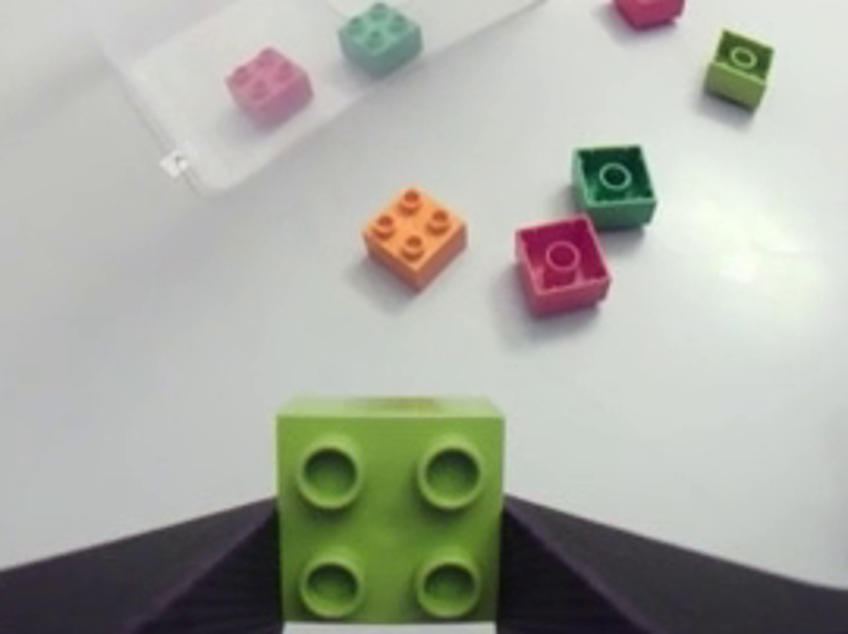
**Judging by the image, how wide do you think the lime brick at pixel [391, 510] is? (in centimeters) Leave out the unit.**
3.1

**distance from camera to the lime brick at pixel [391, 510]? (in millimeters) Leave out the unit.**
96

